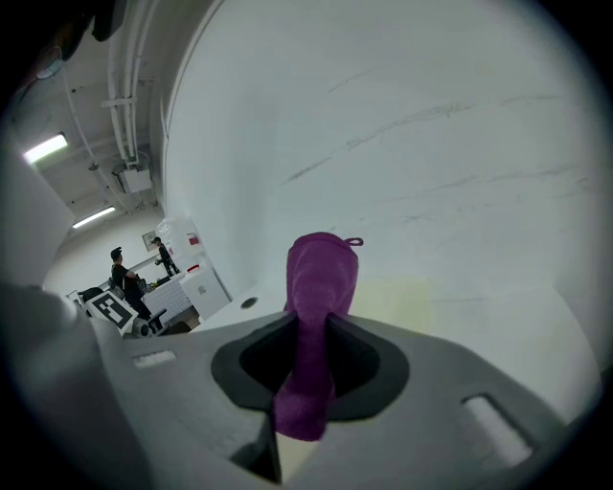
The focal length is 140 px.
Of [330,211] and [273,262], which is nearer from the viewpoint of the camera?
[330,211]

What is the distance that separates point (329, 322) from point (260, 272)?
1.733 feet

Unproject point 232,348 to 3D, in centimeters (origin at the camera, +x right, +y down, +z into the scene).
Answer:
(-3.3, 4.8, 5.2)

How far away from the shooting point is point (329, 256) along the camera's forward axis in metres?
0.119

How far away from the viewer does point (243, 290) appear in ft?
2.661

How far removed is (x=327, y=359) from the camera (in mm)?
90

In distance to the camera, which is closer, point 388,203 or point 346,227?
point 388,203

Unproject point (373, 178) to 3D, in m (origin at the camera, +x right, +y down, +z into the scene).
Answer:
(0.108, -0.104, 0.212)

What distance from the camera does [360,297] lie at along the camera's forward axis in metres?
0.272

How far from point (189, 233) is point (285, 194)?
1173 mm

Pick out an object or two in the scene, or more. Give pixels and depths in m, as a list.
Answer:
- purple cloth [322, 278]: 0.110 m
- pale yellow sheet [395, 302]: 0.241 m

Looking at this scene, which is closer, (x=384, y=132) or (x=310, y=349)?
(x=310, y=349)

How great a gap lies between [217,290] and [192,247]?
0.428 m

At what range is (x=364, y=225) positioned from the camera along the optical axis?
0.829 feet

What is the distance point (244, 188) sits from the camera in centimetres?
42.1

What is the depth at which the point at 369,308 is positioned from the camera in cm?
24.9

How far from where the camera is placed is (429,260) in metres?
0.201

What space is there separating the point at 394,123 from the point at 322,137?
0.408ft
